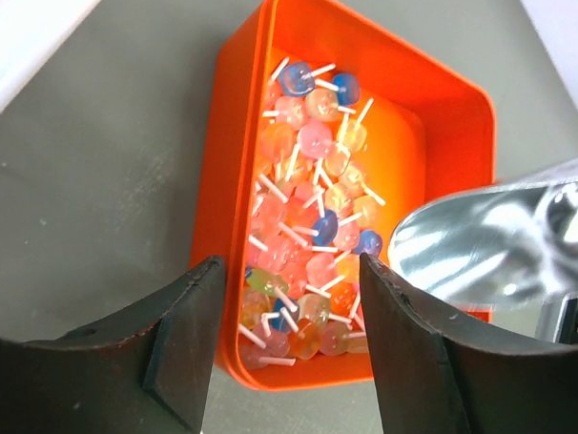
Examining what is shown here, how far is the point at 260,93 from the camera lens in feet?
0.515

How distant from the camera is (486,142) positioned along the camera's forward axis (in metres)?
0.259

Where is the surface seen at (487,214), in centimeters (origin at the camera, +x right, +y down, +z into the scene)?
(8.3, -0.1, 15.4)

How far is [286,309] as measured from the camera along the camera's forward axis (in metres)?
0.212

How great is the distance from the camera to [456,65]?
1.121ft

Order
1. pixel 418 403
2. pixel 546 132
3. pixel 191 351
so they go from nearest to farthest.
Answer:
pixel 418 403, pixel 191 351, pixel 546 132

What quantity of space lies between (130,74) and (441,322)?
0.178m

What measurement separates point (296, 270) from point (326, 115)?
0.101 metres

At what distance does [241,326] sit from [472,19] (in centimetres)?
36.5

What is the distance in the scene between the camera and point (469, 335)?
0.232ft

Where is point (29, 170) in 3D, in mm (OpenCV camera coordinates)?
(-112, -20, 158)

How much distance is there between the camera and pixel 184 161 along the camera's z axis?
196 mm

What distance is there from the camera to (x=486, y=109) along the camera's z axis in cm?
25.5

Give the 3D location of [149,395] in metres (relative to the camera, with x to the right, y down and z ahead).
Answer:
(-0.028, 0.035, 0.073)

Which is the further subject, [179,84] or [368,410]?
[368,410]

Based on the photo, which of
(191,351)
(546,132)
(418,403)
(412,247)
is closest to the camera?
(418,403)

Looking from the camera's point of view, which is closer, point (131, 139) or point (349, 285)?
point (131, 139)

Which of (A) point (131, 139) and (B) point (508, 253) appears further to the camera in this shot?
(A) point (131, 139)

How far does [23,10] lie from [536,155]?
0.483 m

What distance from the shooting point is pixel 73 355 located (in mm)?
48

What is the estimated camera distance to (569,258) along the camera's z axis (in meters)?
0.157

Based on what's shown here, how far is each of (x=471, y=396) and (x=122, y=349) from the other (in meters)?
0.056
